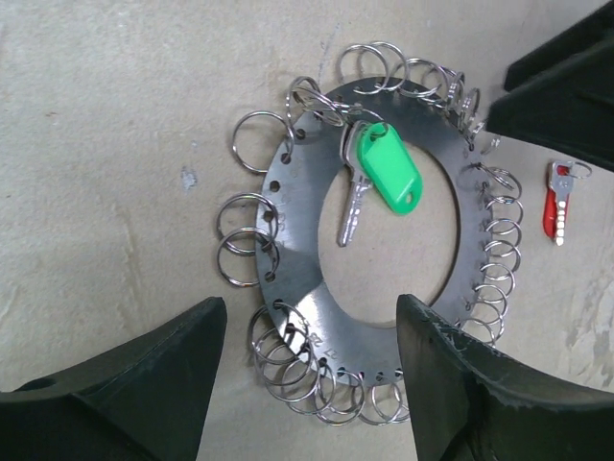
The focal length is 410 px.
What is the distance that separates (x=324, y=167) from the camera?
0.561 feet

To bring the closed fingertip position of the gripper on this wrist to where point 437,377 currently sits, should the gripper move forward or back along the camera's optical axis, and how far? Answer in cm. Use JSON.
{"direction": "back", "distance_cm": 5.7}

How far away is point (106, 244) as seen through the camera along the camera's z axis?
13.5 centimetres

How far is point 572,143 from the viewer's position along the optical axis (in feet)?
0.519

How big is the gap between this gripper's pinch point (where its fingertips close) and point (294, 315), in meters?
0.020

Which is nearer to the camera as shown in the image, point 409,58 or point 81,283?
point 81,283

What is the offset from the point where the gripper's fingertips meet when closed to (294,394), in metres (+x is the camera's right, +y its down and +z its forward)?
(-0.007, 0.042, 0.023)

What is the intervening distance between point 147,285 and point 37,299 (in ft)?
0.100

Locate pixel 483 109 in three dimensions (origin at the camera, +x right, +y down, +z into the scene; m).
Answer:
(0.095, -0.066, 0.217)

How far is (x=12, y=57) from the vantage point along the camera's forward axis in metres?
0.122

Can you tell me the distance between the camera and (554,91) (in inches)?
5.98

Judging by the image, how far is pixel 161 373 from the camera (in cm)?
9.2

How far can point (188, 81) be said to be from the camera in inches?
5.70

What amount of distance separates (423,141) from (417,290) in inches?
2.86

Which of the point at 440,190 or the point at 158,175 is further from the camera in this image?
the point at 440,190

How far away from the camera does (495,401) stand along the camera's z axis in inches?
2.37

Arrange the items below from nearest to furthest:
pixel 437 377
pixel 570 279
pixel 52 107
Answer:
pixel 437 377
pixel 52 107
pixel 570 279

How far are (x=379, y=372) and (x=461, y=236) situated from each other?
8.3cm

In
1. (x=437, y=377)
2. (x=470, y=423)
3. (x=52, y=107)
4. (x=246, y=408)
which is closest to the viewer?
(x=470, y=423)

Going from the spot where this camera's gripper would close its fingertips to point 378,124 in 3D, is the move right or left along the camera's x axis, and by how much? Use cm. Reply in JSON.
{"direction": "right", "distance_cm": 2.9}

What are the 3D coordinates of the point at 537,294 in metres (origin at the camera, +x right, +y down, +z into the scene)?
(0.146, 0.040, 0.251)

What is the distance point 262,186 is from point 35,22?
0.274ft

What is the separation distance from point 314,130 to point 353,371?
10.5cm

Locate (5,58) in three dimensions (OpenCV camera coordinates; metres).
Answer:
(-0.085, -0.049, 0.121)

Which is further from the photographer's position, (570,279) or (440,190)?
(570,279)

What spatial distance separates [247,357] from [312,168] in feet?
0.259

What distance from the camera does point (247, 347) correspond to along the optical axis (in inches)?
6.31
